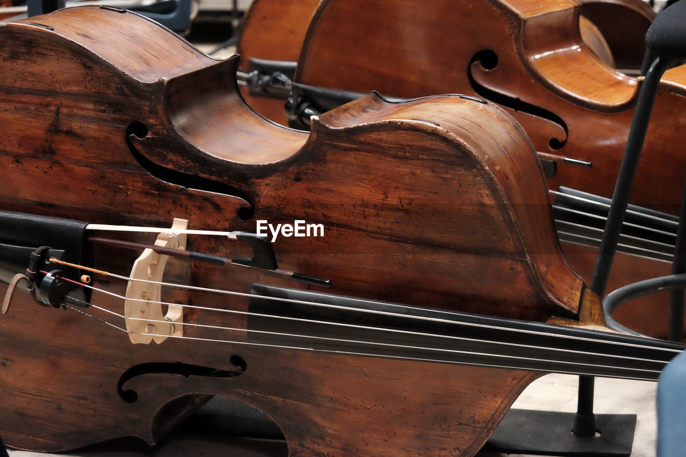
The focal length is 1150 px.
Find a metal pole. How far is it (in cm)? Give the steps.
Location: (616, 225)
Edge pixels: (575, 434), (654, 60)
Size in pixels = √((654 - 575)² + (434 - 60)²) = 382 px
Physical size ≈ 56.1 cm
Depth = focal length × physical size / size in pixels = 1150 × 56.1 / 382 = 168.9 cm
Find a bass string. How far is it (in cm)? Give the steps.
Location: (351, 307)
Edge pixels: (68, 278), (678, 351)
Size in pixels = √((678 - 68)² + (351 - 278)²) = 614 px
Physical size ≈ 82.9 cm
Depth = focal length × physical size / size in pixels = 1150 × 82.9 / 614 = 155.3 cm
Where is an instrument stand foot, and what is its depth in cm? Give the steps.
Location: (561, 435)
Edge pixels: (492, 435), (632, 435)
Size in pixels = 632 - 492 = 140 px
Physical size ≈ 23.1 cm
Depth = focal length × physical size / size in pixels = 1150 × 23.1 / 140 = 189.8 cm
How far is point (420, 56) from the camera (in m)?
2.204
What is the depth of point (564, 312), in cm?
158.0
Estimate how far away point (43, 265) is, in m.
1.706
